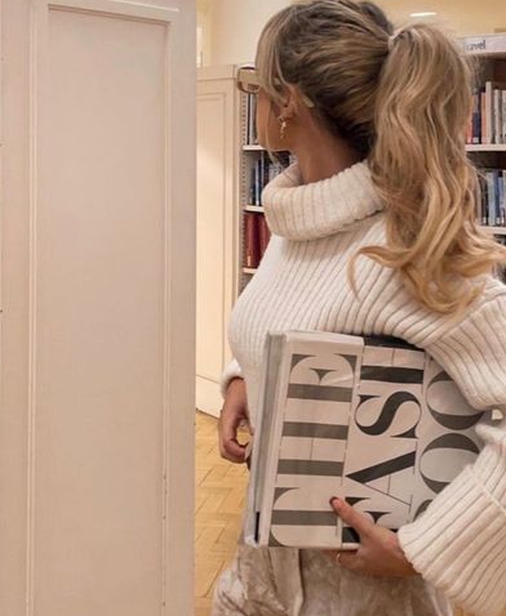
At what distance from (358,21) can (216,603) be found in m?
0.90

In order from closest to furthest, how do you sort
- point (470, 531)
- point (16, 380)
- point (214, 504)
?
point (470, 531), point (16, 380), point (214, 504)

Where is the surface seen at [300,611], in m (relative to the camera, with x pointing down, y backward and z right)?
(0.43, -1.57, 0.07)

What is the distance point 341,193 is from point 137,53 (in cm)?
80

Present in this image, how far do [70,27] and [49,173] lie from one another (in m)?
0.27

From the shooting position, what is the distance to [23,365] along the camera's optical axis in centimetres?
204

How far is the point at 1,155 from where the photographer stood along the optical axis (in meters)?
1.97

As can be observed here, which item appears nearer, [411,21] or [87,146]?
[411,21]

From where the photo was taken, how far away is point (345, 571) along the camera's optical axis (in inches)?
60.9

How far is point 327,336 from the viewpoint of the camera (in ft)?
4.70

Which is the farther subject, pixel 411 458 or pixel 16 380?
pixel 16 380

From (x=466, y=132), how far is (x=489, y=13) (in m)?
10.3

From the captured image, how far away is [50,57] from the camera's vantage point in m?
2.04

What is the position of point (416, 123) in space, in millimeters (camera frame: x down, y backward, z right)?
(-250, -1503, 220)

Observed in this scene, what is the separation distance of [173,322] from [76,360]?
0.85 feet

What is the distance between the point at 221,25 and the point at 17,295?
622 centimetres

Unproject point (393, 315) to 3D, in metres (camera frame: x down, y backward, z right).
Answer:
(0.01, -1.48, 0.19)

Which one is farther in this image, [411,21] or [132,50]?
[132,50]

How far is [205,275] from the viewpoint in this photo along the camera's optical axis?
730 cm

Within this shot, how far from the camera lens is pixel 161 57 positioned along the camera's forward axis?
2.26 metres

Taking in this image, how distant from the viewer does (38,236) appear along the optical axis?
2047 millimetres

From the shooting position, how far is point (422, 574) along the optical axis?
4.78 ft

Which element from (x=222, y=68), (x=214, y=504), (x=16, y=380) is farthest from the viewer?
(x=222, y=68)
